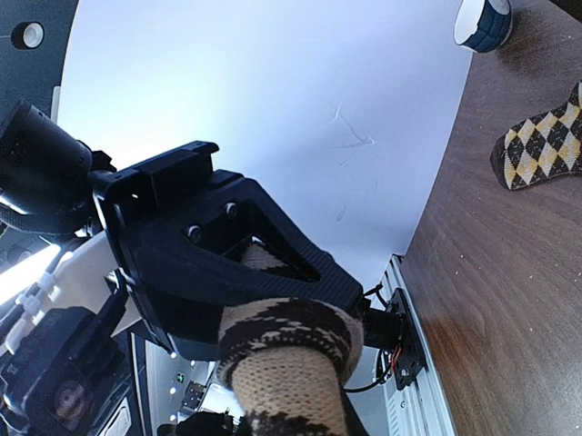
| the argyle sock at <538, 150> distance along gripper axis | 17.6 cm. |
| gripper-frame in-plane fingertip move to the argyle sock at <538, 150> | 23.5 cm right, 5.3 cm up. |
